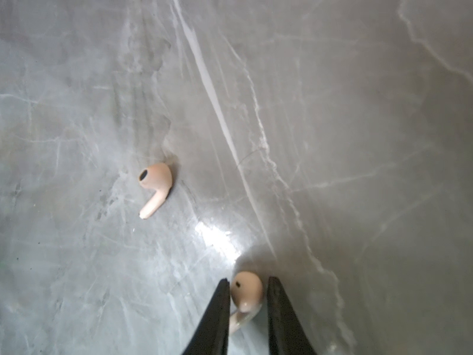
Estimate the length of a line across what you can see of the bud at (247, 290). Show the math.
Actual span ≈ 2.4 cm
Opposite edges: (246, 322), (248, 271)
Span in the image = √((248 - 246)² + (322 - 271)²) = 51 px
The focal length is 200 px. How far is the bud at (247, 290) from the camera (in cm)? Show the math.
Depth = focal length × actual span / span in the image = 200 × 2.4 / 51 = 9.4 cm
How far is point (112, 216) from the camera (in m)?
0.12
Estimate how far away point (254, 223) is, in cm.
10.1
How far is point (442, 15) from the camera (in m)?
0.08
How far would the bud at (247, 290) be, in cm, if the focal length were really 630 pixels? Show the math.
Depth = focal length × actual span / span in the image = 630 × 2.4 / 51 = 29.6 cm
